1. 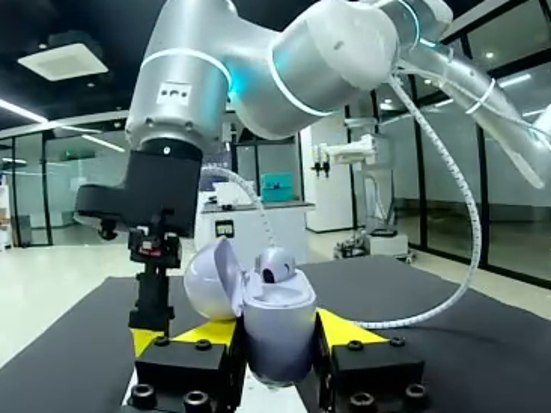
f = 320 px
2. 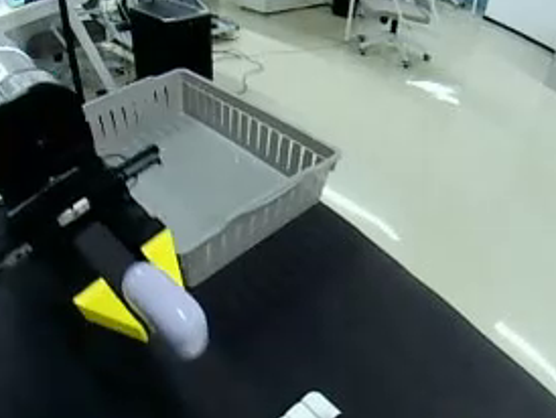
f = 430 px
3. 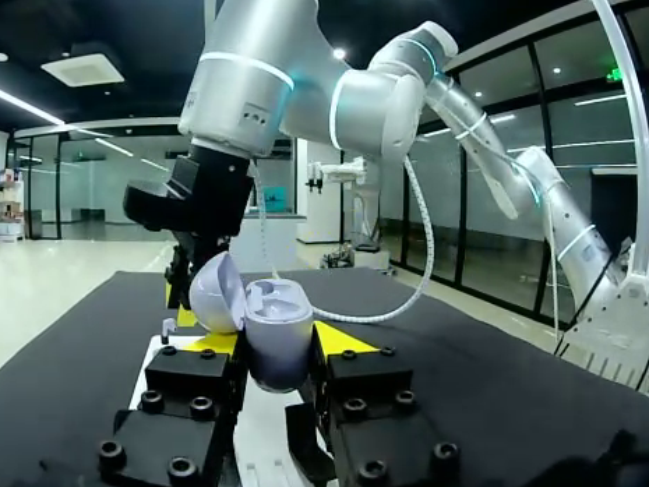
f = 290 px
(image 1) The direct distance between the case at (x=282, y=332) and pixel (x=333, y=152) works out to 322cm.
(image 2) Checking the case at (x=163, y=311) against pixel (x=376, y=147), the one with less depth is the case at (x=163, y=311).
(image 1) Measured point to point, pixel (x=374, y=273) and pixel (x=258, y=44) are 50cm apart.
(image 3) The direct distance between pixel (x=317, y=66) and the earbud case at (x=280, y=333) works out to 26cm.
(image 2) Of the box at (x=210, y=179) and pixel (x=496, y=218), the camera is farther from pixel (x=496, y=218).
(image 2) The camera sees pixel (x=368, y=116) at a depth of 232cm.
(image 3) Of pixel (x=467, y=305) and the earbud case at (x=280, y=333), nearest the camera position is the earbud case at (x=280, y=333).
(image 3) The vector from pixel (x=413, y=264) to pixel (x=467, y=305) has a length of 121cm.
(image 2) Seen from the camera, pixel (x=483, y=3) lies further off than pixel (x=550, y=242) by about 274cm.
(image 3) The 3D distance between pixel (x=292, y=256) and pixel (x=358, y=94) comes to 242cm.
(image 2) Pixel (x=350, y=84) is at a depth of 261cm.
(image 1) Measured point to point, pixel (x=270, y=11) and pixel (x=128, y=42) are 154cm apart.
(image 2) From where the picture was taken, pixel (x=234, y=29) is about 306cm away.
